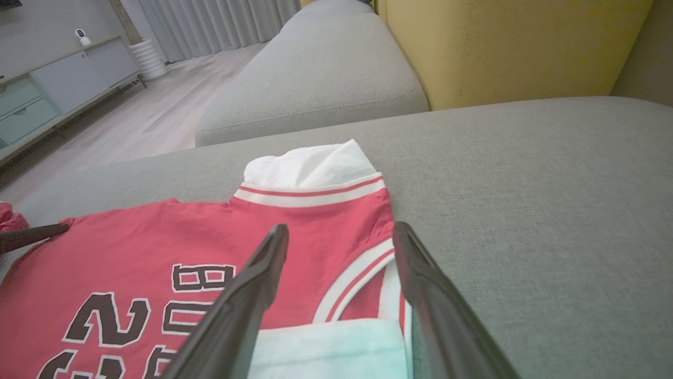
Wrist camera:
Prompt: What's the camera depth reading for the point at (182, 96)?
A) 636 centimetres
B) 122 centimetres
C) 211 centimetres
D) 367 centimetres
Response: C

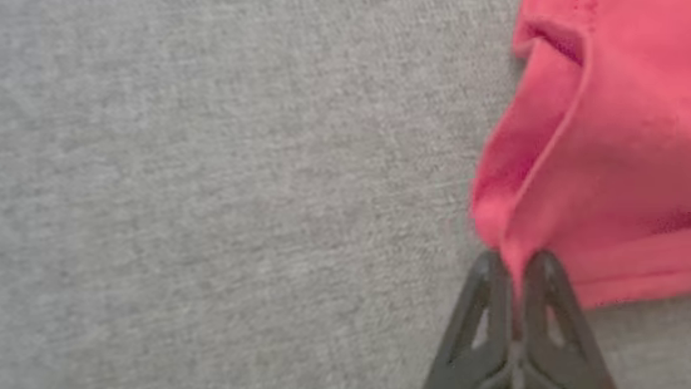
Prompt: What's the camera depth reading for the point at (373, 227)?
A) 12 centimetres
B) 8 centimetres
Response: A

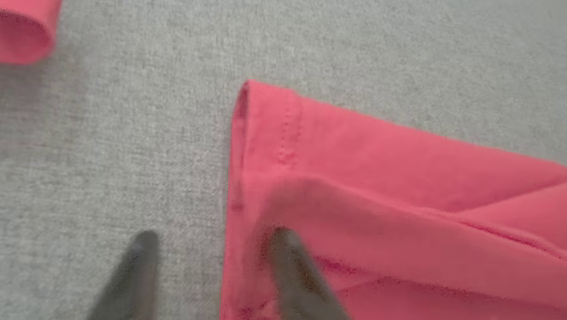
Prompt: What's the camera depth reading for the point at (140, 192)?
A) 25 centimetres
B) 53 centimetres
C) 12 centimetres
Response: C

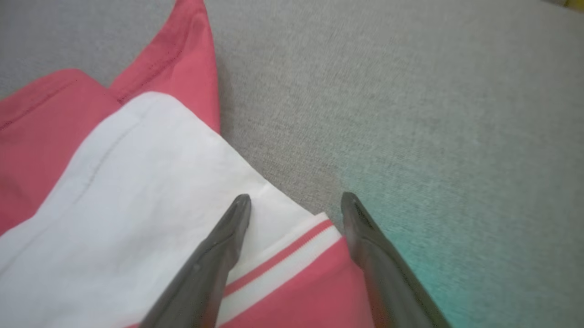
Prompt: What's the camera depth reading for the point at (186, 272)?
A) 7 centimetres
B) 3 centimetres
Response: A

